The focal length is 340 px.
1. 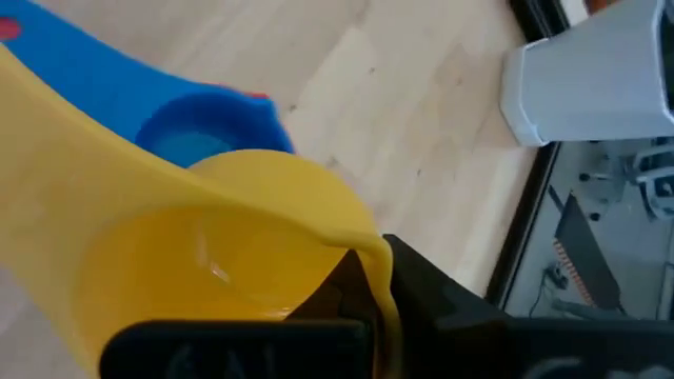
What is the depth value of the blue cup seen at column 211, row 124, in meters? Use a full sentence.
The camera's distance to the blue cup seen at column 211, row 124 comes out to 0.201 m.
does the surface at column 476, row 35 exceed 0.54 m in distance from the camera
no
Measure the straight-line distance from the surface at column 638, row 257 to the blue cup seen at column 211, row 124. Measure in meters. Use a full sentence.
Measured in 3D, the distance from the surface at column 638, row 257 to the blue cup seen at column 211, row 124 is 4.573 m.
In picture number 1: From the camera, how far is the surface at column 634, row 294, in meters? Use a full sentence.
Looking through the camera, the surface at column 634, row 294 is about 3.359 m away.
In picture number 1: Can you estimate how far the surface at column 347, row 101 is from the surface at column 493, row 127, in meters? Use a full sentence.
As the crow flies, the surface at column 493, row 127 to the surface at column 347, row 101 is 0.210 m.
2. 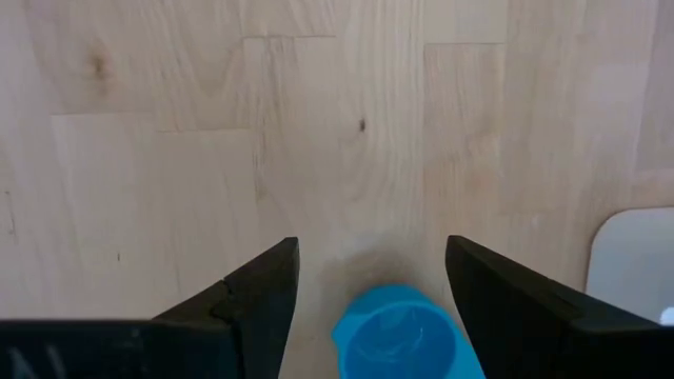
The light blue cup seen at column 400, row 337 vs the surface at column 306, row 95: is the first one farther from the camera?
yes
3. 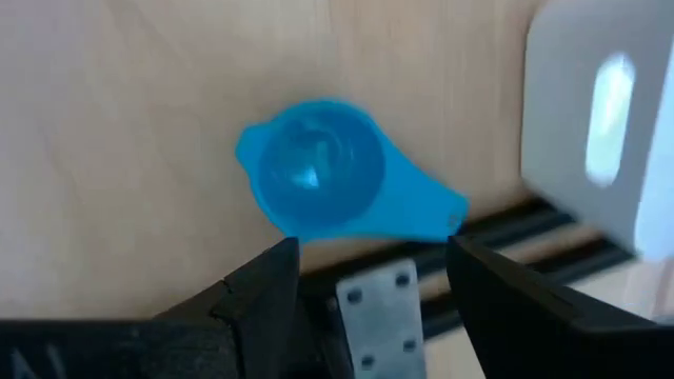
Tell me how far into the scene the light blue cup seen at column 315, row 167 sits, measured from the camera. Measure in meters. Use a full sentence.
Seen from the camera, the light blue cup seen at column 315, row 167 lies at a depth of 0.187 m.
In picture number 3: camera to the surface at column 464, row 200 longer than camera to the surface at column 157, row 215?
yes
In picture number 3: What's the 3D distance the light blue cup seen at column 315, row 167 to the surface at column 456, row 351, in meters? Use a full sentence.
Measured in 3D, the distance from the light blue cup seen at column 315, row 167 to the surface at column 456, row 351 is 0.188 m.
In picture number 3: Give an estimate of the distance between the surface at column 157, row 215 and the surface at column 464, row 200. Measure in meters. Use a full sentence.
distance from the surface at column 157, row 215 to the surface at column 464, row 200 is roughly 0.171 m
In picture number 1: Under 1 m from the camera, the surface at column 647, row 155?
no
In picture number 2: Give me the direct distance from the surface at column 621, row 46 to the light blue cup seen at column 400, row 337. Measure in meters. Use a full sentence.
Between the surface at column 621, row 46 and the light blue cup seen at column 400, row 337, the distance is 0.215 m.
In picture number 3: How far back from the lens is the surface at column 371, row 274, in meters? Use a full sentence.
From where the picture was taken, the surface at column 371, row 274 is about 0.201 m away.
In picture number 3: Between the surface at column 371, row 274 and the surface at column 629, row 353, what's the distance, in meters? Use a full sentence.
The straight-line distance between the surface at column 371, row 274 and the surface at column 629, row 353 is 0.158 m.
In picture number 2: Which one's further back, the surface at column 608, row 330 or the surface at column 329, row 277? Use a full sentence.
Given the surface at column 608, row 330 and the surface at column 329, row 277, the farther one from the lens is the surface at column 329, row 277.
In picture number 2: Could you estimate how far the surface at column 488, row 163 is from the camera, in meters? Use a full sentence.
The surface at column 488, row 163 has a depth from the camera of 0.198 m.
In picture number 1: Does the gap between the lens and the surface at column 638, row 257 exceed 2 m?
yes
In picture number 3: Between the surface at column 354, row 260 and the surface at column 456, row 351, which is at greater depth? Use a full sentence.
Between the surface at column 354, row 260 and the surface at column 456, row 351, the more distant from the lens is the surface at column 456, row 351.
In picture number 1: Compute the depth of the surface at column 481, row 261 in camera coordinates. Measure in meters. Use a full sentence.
The camera sees the surface at column 481, row 261 at a depth of 0.377 m.
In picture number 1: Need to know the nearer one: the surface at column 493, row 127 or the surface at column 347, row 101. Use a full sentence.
When the surface at column 493, row 127 and the surface at column 347, row 101 are compared by distance to the camera, the closer is the surface at column 347, row 101.
